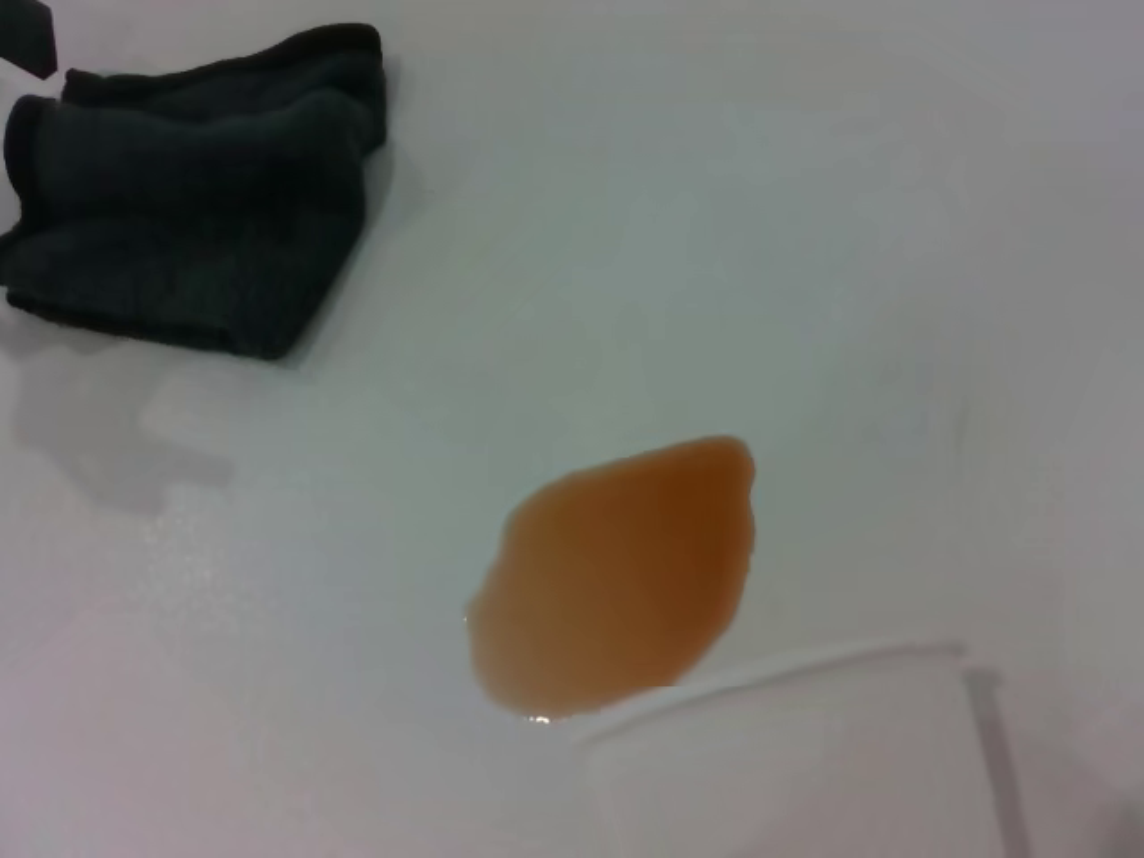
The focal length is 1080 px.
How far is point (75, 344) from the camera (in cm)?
31.4
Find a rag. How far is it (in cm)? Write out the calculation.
Position in the image: (199, 188)
Edge pixels: (15, 192), (365, 192)
Apparent span = 365 − 15 = 350 px
Actual span ≈ 9.8 cm
Distance from the camera = focal length × actual span ÷ apparent span = 1080 × 9.8 ÷ 350 = 30.2 cm
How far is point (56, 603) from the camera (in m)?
0.275
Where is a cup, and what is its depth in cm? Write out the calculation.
Position in the image: (787, 760)
Edge pixels: (583, 750), (980, 750)
Apparent span = 980 − 583 = 397 px
Actual span ≈ 8.1 cm
Distance from the camera = focal length × actual span ÷ apparent span = 1080 × 8.1 ÷ 397 = 22.0 cm
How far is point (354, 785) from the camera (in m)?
0.240
